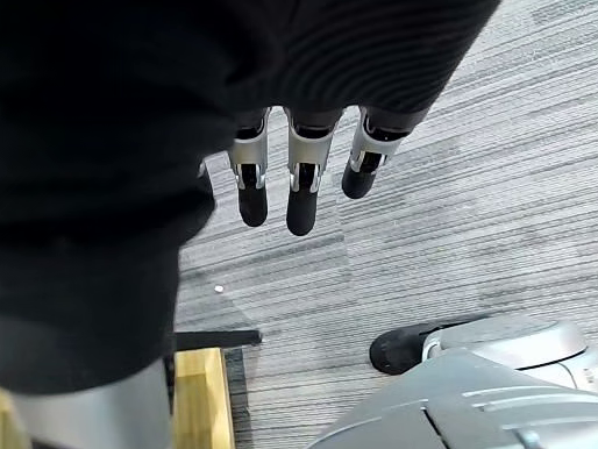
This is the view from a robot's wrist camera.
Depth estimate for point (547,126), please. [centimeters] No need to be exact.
around 54 centimeters

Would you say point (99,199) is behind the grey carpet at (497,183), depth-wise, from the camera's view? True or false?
false

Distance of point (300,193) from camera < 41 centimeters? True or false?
true

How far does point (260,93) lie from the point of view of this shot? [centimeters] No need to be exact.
around 7 centimeters

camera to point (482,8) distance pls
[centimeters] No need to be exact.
around 6 centimeters

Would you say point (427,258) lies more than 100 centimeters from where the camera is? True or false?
false

